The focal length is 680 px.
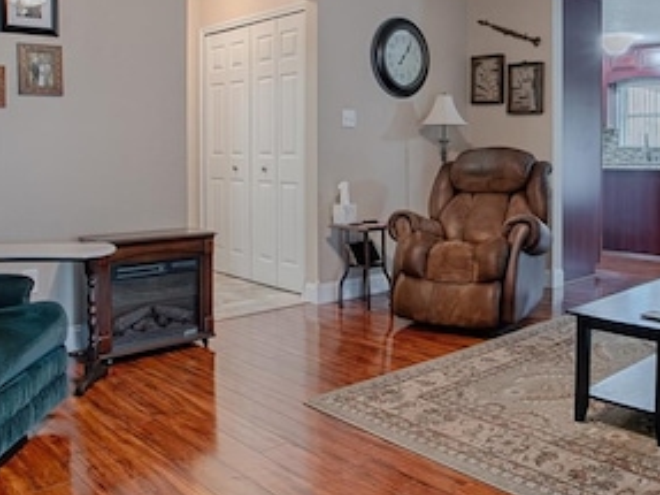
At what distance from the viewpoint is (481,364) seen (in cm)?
338

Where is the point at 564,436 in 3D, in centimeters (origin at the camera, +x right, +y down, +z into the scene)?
(88, 69, 251)

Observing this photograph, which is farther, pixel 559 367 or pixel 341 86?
pixel 341 86

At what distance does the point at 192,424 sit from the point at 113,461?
351mm

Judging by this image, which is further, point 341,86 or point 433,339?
point 341,86

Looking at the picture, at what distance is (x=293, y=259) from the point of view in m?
5.18

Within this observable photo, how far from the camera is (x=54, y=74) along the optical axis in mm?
3773

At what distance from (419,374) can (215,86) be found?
3626 mm

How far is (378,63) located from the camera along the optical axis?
16.3 ft

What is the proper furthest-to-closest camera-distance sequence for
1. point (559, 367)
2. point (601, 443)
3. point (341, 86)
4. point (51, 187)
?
point (341, 86) → point (51, 187) → point (559, 367) → point (601, 443)

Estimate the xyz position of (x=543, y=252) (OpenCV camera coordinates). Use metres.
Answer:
(1.32, 0.03, 4.04)

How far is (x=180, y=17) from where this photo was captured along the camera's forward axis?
4.12m

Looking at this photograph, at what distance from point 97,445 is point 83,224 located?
153 centimetres

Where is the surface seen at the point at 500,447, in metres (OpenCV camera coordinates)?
(0.62, 0.71, 2.46)

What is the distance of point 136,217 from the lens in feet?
13.6

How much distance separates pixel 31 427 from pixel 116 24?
2.23 metres

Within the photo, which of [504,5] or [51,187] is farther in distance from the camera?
[504,5]

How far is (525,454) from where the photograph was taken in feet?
7.84

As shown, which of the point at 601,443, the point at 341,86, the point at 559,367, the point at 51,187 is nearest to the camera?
the point at 601,443

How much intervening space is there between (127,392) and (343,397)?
978 mm

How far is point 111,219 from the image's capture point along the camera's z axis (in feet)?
13.3

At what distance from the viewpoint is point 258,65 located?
5351 millimetres

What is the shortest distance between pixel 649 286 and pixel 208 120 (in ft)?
13.9
